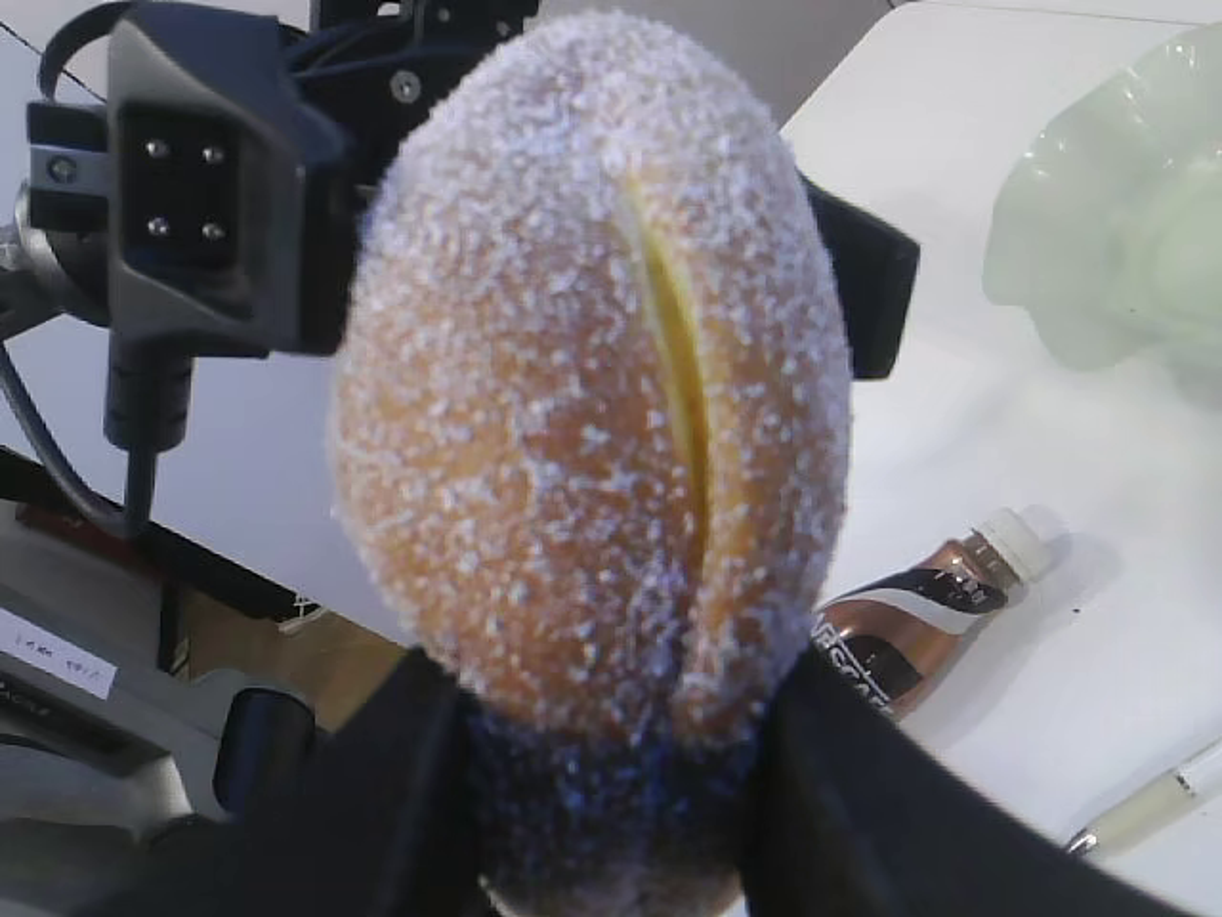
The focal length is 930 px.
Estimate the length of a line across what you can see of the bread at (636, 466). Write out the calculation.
Real span: about 5.0 cm
Opposite edges: (330, 458), (844, 472)
Apparent span = sqrt((844 - 330)^2 + (472 - 458)^2) = 514 px
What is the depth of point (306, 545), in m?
1.24
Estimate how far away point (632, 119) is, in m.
0.09
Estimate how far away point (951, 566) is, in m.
0.43
